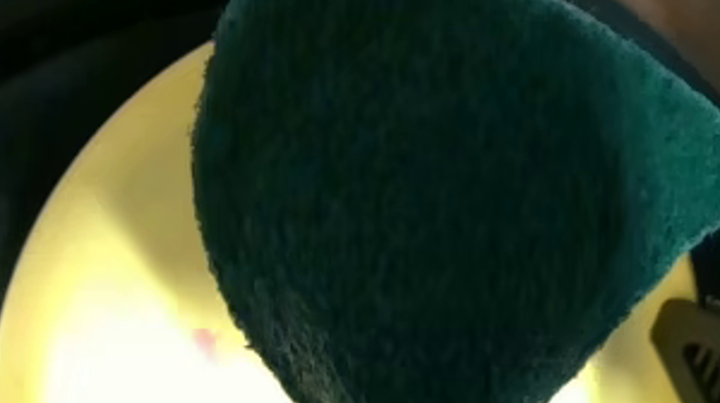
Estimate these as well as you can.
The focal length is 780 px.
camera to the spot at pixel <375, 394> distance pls ~3.0 in
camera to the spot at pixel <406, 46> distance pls ~3.0 in
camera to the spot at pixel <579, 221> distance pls ~2.9 in
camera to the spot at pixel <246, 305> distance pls ~3.2 in
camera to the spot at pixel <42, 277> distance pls ~6.9 in
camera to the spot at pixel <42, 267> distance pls ~6.9 in
